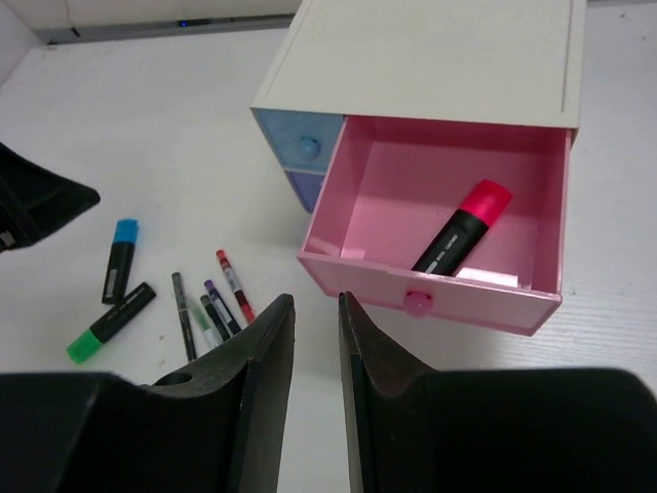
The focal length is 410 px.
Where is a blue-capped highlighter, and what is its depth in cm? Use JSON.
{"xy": [121, 252], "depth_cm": 46.5}
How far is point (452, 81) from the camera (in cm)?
27.9
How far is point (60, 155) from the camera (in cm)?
59.4
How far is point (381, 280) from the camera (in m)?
0.251
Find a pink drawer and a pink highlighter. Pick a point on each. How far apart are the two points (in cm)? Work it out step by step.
Pink drawer: pixel (400, 175), depth ≈ 34.1 cm
Pink highlighter: pixel (489, 199), depth ≈ 29.6 cm
Difference across the image ≈ 6.3 cm
Depth difference = 34.1 - 29.6 = 4.5 cm
Distance = √(difference across the image² + depth difference²) = √(6.3² + 4.5²) = 7.7 cm
